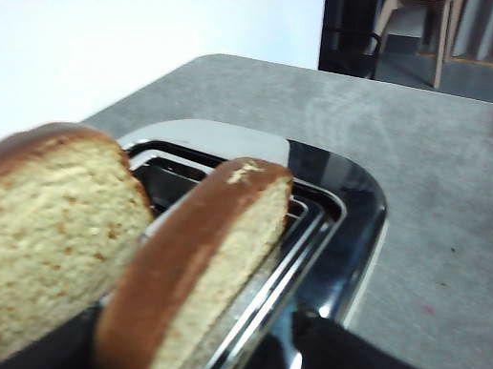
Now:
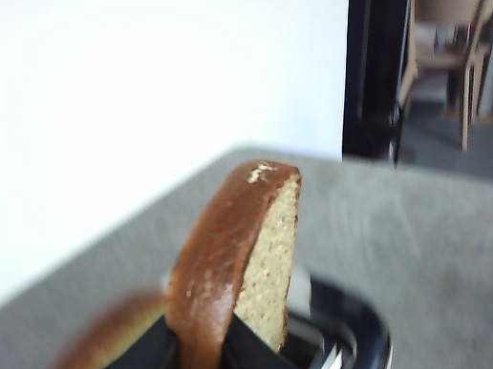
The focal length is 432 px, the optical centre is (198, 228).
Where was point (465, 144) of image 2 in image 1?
[438, 79]
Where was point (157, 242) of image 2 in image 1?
hidden
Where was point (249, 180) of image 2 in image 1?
moved
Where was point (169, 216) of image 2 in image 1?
[129, 122]
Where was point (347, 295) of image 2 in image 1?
[335, 159]
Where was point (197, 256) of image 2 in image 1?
moved
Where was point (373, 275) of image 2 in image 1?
hidden
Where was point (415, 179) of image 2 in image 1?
[396, 91]
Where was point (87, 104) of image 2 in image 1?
out of view
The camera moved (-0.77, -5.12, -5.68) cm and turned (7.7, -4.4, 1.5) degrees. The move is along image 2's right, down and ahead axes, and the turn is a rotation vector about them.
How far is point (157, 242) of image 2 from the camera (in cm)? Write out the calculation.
In image 1: hidden, so can't triangulate
Depth by eye ≈ 70.0 cm
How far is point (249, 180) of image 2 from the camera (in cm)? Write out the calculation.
In image 1: it moved, so can't triangulate
Depth by eye ≈ 11.9 cm
